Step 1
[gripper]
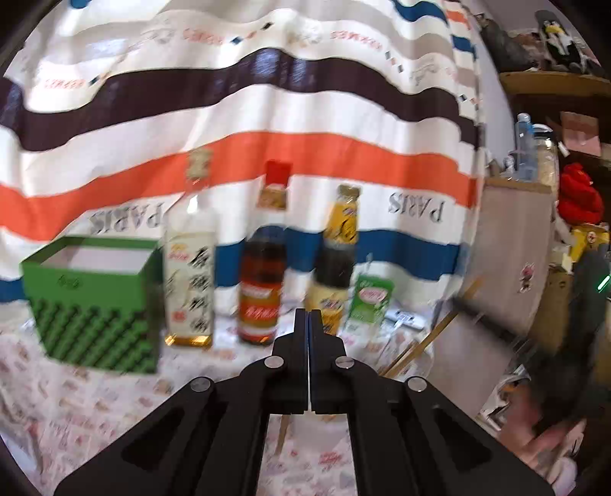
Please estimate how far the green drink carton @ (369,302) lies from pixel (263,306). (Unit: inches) ~7.3 inches.
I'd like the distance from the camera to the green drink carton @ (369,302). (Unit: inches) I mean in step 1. ~15.1 inches.
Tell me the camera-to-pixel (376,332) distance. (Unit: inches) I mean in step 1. ~15.3 inches.
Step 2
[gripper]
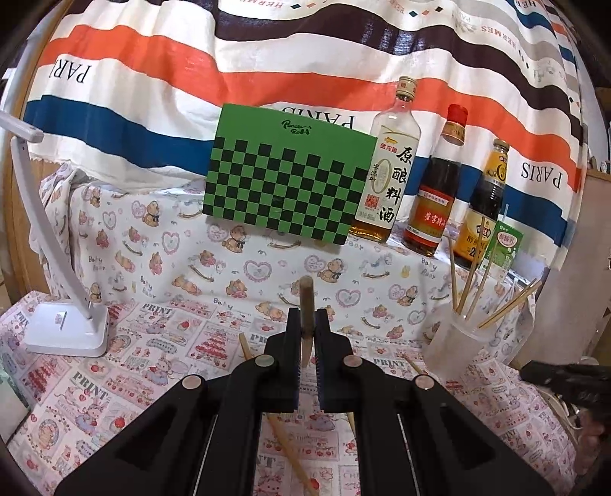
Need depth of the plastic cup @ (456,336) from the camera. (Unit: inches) ~10.2 inches.
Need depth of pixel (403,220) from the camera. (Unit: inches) ~14.0 inches.
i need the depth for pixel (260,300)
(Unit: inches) ~12.6 inches.
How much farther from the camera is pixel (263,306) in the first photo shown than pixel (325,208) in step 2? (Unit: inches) 1.8 inches.
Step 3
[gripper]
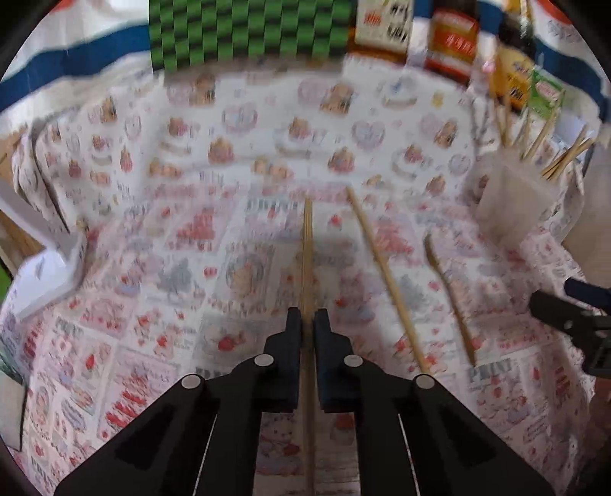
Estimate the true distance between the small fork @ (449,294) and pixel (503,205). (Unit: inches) ~5.3 inches.
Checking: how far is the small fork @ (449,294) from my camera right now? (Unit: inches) ~6.3 inches.
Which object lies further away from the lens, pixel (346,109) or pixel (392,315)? Pixel (346,109).
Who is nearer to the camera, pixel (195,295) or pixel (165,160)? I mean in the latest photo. Pixel (195,295).
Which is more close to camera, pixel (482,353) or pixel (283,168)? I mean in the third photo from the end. Pixel (283,168).
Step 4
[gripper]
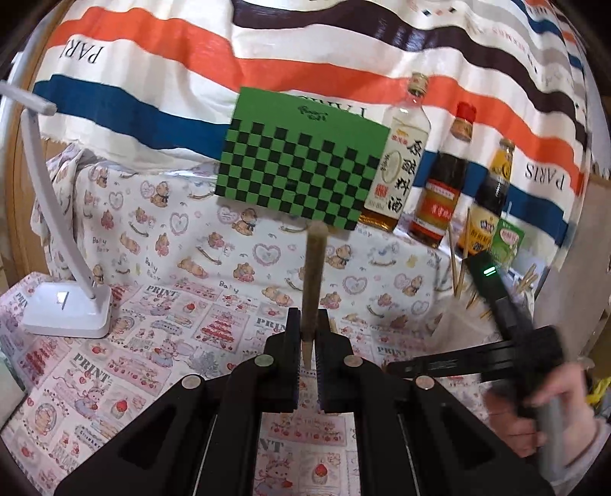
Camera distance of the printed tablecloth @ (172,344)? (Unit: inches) ~8.3 inches.
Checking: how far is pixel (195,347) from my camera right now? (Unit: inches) ~8.6 inches.
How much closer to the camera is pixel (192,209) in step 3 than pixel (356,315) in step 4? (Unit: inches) 5.3 inches.
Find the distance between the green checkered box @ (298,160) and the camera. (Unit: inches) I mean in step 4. ~9.3 inches.
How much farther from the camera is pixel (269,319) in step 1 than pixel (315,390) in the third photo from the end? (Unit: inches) 3.1 inches.
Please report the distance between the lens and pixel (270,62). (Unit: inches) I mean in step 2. ~9.3 inches.
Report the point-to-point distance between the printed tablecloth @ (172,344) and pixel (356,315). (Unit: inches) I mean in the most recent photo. ~10.4 inches.
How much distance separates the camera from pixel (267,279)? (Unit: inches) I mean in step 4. ~12.6 inches.
